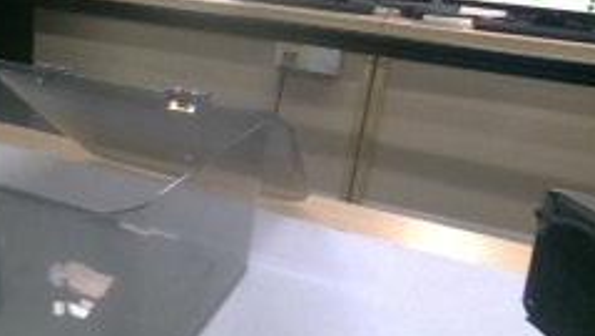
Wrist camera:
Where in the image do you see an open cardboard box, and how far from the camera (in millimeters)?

I can't answer that: there isn't an open cardboard box in the photo.

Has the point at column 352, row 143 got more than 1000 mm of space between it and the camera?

Yep

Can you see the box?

Yep

